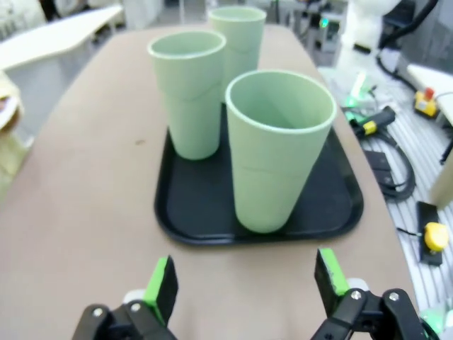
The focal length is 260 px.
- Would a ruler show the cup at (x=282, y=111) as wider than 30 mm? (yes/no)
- yes
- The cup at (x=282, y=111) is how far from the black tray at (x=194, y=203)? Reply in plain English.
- The real-world distance between the black tray at (x=194, y=203) and the cup at (x=282, y=111) is approximately 155 mm.
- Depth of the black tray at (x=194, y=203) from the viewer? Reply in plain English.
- The depth at the black tray at (x=194, y=203) is 319 mm.
